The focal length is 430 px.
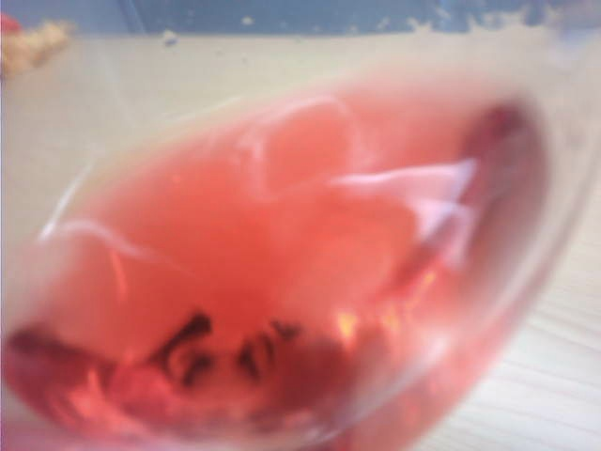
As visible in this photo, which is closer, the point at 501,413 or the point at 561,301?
the point at 501,413

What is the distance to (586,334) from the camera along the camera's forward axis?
22.3 cm

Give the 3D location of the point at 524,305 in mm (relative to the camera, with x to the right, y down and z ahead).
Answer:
(123, 46, 242)

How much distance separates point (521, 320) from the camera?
9.28 inches

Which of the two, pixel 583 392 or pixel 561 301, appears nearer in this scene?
pixel 583 392

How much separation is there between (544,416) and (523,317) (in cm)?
5.5

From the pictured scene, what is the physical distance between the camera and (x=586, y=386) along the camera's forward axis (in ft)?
0.672

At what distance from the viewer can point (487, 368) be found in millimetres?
220

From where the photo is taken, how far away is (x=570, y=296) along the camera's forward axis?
24.0 centimetres

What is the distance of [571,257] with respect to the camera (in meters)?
0.258

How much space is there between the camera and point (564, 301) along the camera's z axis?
0.239 m

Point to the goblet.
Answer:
(282, 262)

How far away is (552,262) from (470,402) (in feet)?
0.345

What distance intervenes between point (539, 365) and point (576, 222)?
0.360ft

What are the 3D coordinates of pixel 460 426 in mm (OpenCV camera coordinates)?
(73, 96, 203)

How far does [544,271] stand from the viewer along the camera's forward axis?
0.840 ft
